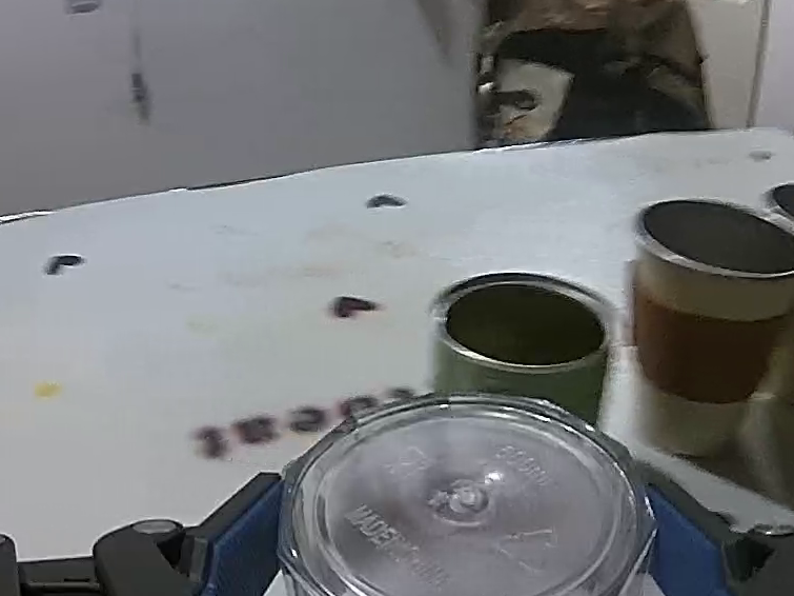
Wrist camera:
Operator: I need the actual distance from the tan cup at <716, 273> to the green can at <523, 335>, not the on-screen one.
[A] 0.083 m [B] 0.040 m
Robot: A
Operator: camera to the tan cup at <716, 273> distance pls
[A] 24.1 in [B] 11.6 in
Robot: B
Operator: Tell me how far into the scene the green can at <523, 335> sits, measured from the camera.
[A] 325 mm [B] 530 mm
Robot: A
